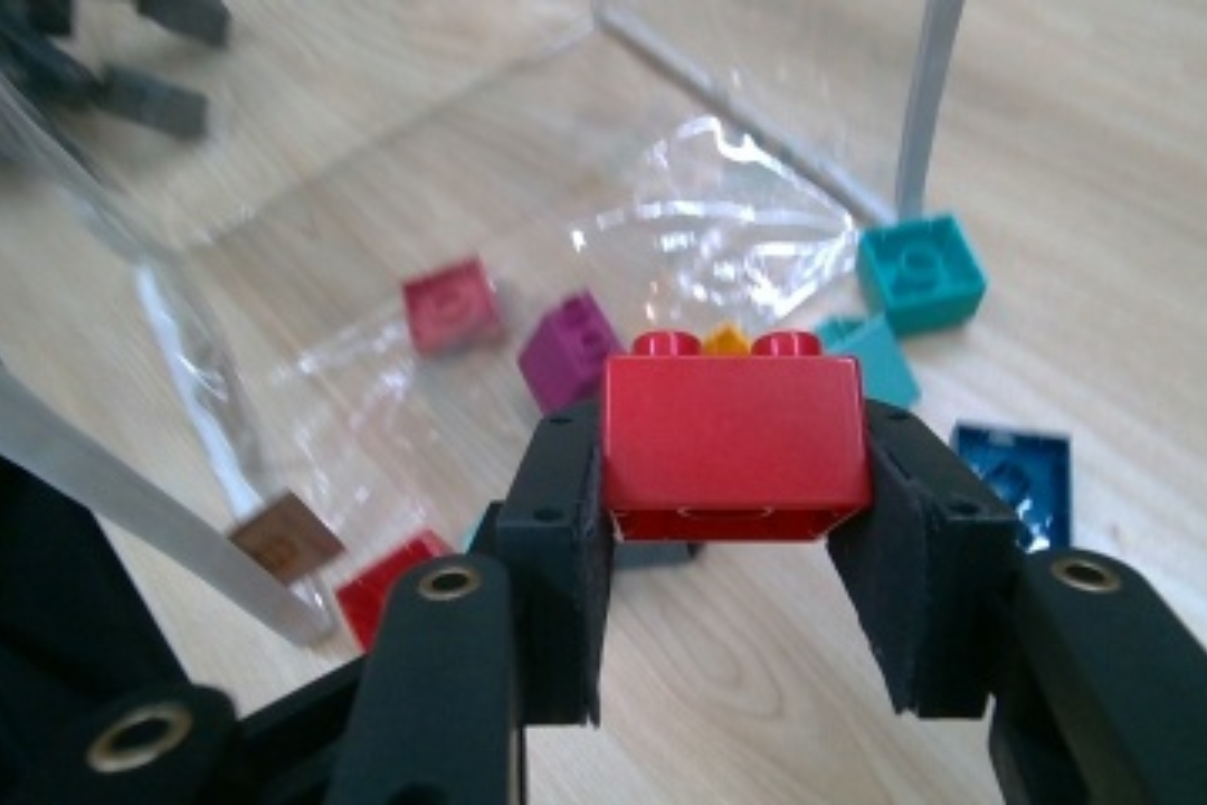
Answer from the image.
Between the turquoise brick at column 920, row 270 and the red cube at column 732, row 427, the one that lies farther from the camera is the turquoise brick.
Side to side, the width of the red cube at column 732, row 427 is about 1.3 inches.
The range from the camera to the purple brick at column 575, row 340 is 8.8 inches.
The width across the turquoise brick at column 920, row 270 works out to 1.4 inches.
